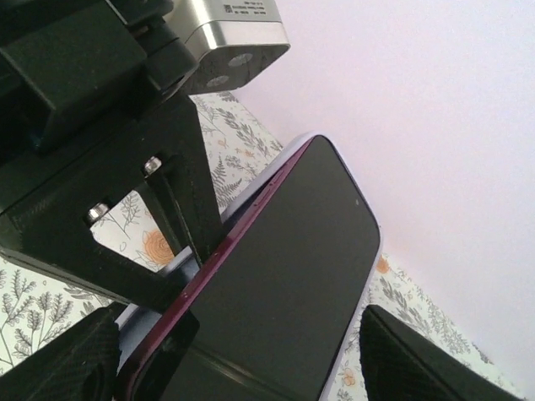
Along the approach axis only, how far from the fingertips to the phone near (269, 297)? 2.8cm.
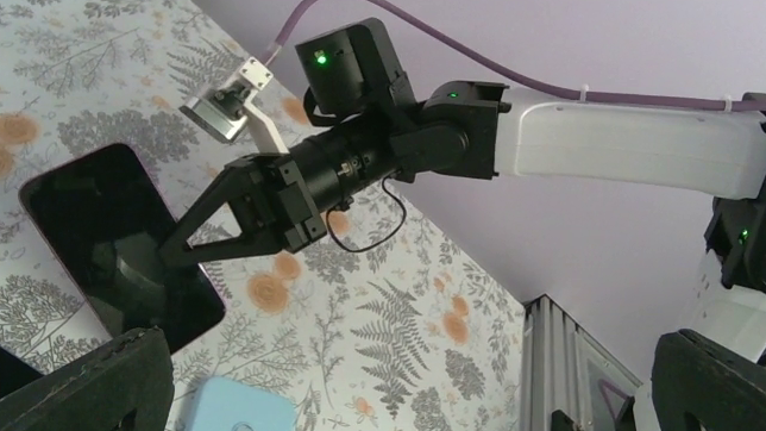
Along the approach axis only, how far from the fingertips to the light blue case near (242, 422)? 17.9cm.
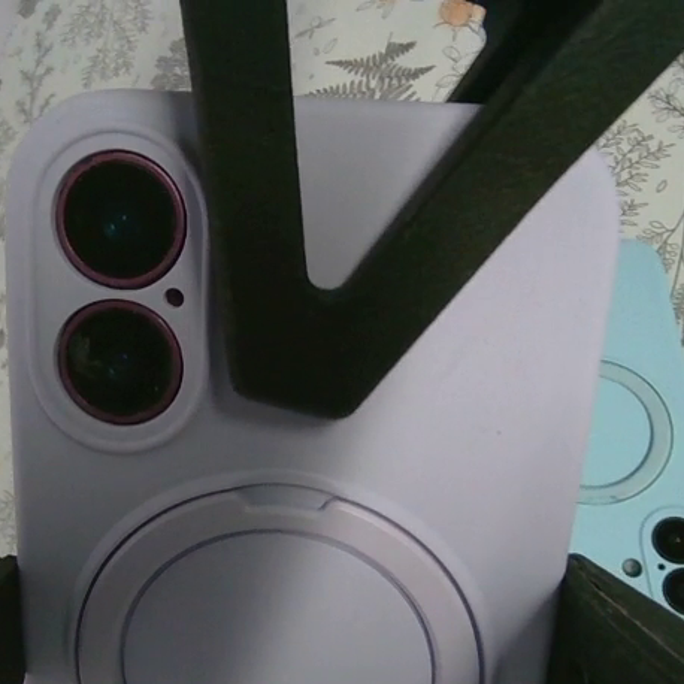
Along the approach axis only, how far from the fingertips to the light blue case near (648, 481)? 12.7cm.
